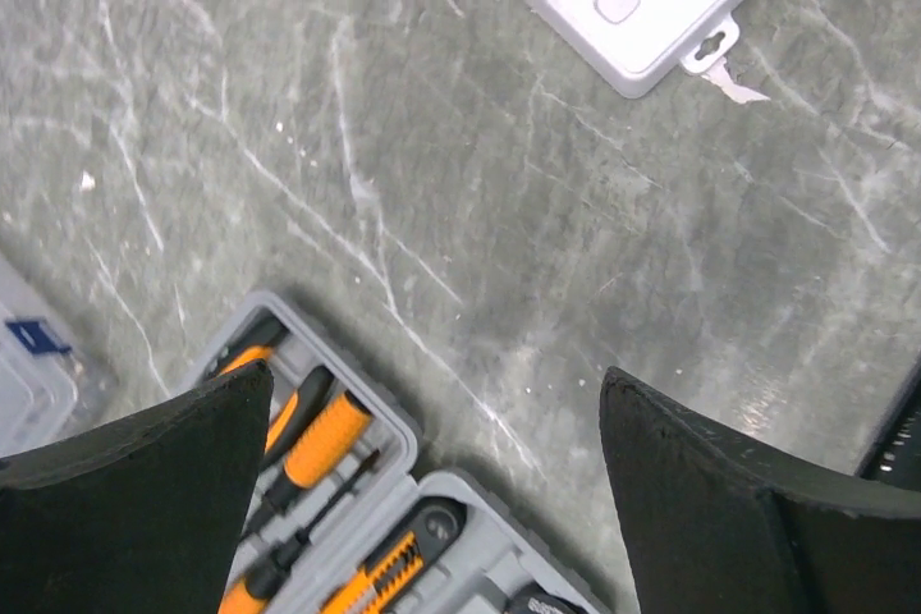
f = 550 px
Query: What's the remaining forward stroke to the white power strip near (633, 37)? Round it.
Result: 15 cm
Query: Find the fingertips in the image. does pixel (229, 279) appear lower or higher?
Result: higher
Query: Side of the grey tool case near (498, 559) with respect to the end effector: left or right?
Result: right
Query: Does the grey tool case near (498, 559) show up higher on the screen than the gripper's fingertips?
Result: no
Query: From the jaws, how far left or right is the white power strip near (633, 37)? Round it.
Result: right: 8 cm
